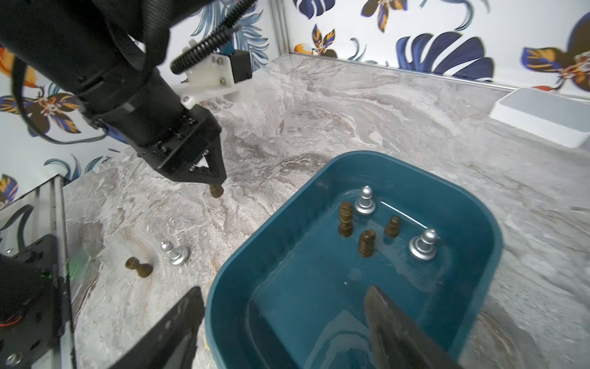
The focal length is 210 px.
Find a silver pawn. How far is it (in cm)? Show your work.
Location: (177, 252)
Edges: (161, 249), (186, 258)
Apparent size = sqrt((186 - 161)^2 + (258 - 249)^2) = 27 px
Physical size: about 3.6 cm
Distance = focal length * physical size / apparent size = 210 * 3.6 / 27 = 28.0 cm
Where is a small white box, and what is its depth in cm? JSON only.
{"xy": [515, 108], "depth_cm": 31.4}
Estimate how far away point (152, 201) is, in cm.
36.2
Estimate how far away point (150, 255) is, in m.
0.294
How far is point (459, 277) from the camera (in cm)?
19.2
